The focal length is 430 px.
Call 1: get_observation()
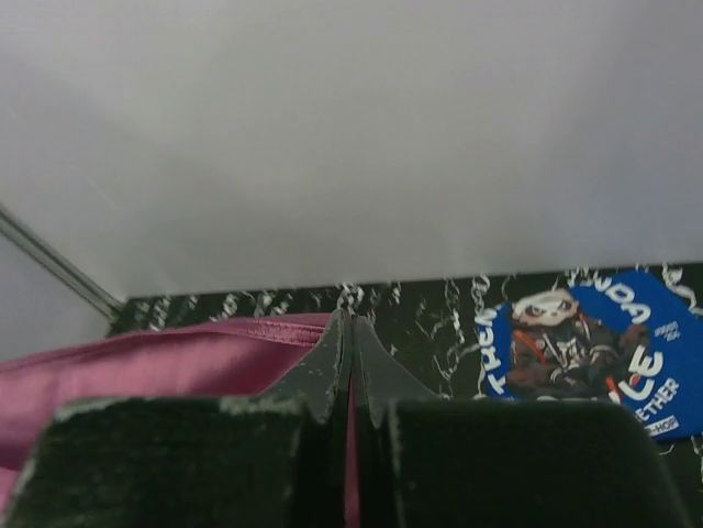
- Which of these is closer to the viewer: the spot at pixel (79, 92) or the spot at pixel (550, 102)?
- The spot at pixel (550, 102)
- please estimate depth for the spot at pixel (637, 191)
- About 0.518 m
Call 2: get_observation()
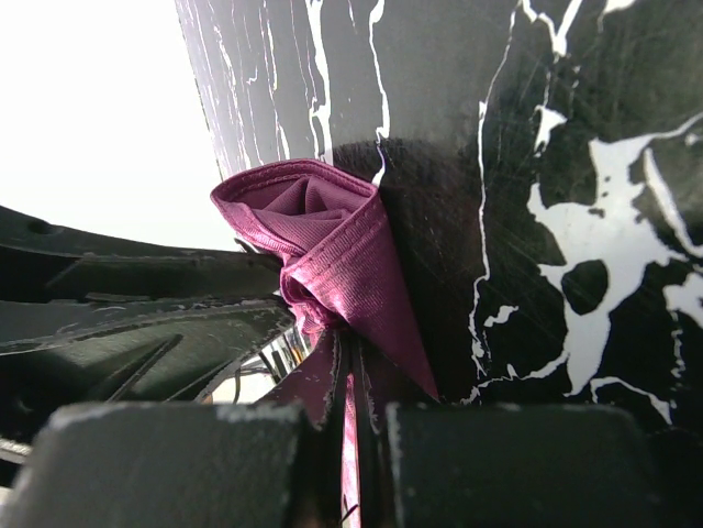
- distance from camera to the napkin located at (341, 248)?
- About 0.106 m
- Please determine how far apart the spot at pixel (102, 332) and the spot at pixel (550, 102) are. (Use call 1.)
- About 0.933 m
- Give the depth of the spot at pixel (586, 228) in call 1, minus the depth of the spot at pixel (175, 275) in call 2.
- 0.431 m
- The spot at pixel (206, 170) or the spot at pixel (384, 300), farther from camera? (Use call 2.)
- The spot at pixel (206, 170)
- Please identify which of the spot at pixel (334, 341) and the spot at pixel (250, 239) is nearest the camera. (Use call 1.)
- The spot at pixel (334, 341)
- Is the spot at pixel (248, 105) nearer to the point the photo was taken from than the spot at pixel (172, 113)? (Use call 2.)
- Yes
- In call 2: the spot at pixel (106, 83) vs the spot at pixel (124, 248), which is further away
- The spot at pixel (106, 83)
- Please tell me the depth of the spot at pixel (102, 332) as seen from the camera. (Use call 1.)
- About 0.913 m
